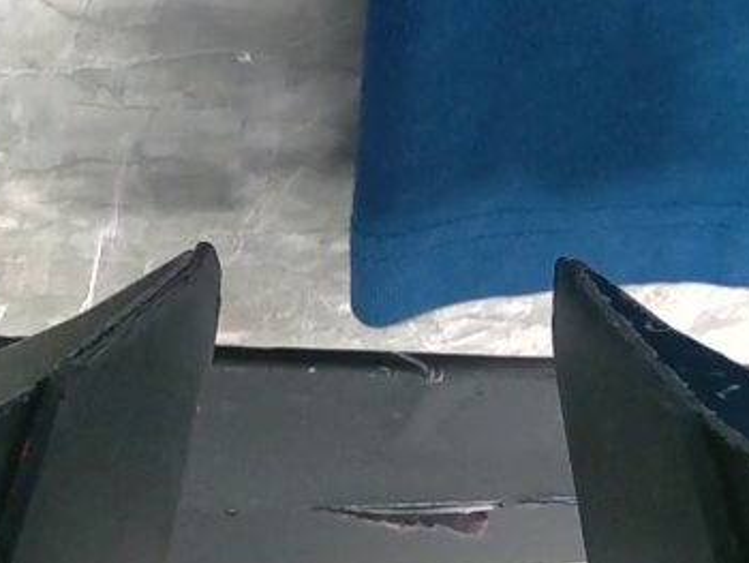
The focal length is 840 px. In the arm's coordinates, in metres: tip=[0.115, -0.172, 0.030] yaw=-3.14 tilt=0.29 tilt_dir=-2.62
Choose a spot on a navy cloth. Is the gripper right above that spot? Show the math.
Navy cloth: at (735, 7)
Going straight down, the gripper lands at: (365, 209)
Error right in the picture ≈ 0.068 m
Error up in the picture ≈ 0.035 m
Picture right, in the arm's axes = (cos(yaw), sin(yaw)) = (cos(-3.14), sin(-3.14)) = (-1.000, -0.002)
Picture up, in the arm's axes = (-sin(yaw), cos(yaw)) = (0.002, -1.000)
Move = error right · picture right + error up · picture up = 0.068 · (-1.000, -0.002) + 0.035 · (0.002, -1.000) = (-0.068, -0.035) m
Target = tip + move = (0.115, -0.172) + (-0.068, -0.035) = (0.047, -0.207) m
Distance to move = √((-0.068)² + (-0.035)²) = 0.076 m
Lined up (within 0.02 m)? 0.076 ≥ 0.02, so no
